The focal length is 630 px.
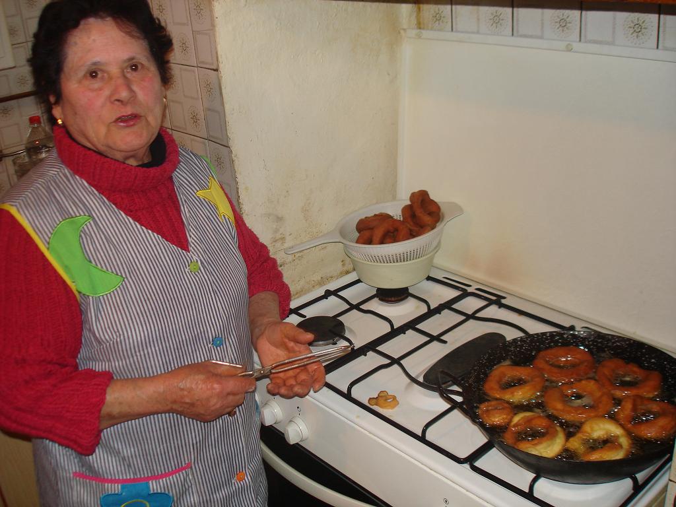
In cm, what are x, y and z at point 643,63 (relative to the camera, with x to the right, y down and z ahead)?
(51, -32, 105)

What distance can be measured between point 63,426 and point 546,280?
947mm

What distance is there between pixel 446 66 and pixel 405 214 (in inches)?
13.0

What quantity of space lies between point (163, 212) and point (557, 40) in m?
0.76

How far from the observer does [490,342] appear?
1.13 m

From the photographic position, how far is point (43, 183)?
0.88 metres

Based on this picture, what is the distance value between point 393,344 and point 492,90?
0.55 m

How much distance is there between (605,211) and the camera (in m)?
1.17

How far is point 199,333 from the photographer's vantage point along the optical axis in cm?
95

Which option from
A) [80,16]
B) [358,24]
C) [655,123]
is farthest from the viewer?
[358,24]

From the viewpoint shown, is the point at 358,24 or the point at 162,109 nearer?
the point at 162,109

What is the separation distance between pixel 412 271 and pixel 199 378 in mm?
575

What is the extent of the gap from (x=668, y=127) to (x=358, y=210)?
0.63 metres

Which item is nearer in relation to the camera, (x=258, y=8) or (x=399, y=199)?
(x=258, y=8)

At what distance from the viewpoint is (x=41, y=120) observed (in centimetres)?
159

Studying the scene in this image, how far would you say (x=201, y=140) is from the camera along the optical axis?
127cm

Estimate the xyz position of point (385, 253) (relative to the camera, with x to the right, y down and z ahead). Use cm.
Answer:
(10, 0, 127)

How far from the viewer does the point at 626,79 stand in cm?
108

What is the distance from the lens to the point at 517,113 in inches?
49.1

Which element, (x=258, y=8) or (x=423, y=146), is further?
(x=423, y=146)

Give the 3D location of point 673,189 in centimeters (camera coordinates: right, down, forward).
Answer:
(57, -11, 107)

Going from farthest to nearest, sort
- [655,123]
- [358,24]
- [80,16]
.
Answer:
[358,24], [655,123], [80,16]

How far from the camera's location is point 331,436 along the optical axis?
1062mm
